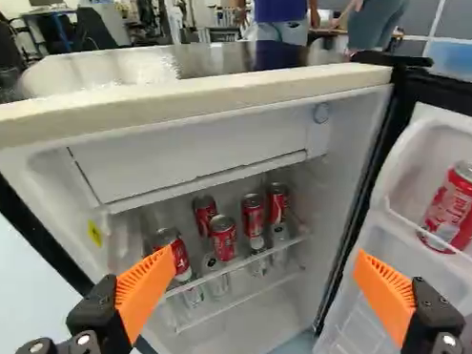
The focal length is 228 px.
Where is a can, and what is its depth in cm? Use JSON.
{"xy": [223, 239], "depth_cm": 49.3}
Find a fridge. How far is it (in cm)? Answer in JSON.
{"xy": [192, 99], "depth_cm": 20.3}
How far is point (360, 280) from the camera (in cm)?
17.5
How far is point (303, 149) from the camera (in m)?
0.433
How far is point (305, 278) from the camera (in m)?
0.717
